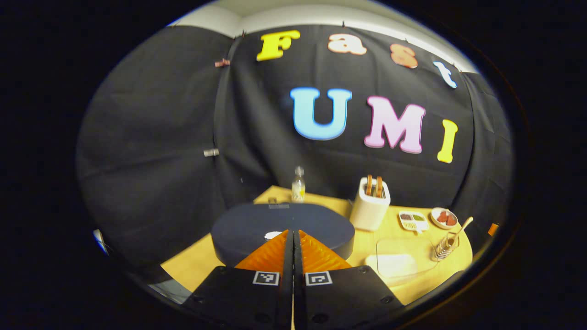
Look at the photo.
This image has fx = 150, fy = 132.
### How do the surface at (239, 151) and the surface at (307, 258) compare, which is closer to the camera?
The surface at (307, 258)

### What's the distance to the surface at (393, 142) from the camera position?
62.2 cm

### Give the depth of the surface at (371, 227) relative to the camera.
47.0 cm

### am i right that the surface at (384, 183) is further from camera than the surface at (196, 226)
No

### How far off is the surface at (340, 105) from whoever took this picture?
65.4 cm

